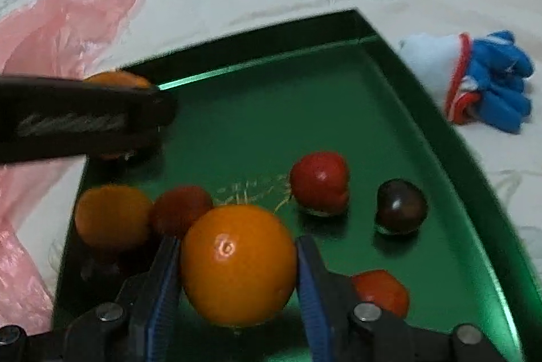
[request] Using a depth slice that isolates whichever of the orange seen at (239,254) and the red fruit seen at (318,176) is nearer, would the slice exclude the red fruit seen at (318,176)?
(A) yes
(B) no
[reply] A
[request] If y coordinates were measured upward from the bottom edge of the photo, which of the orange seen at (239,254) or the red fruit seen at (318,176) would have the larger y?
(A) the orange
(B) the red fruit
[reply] B
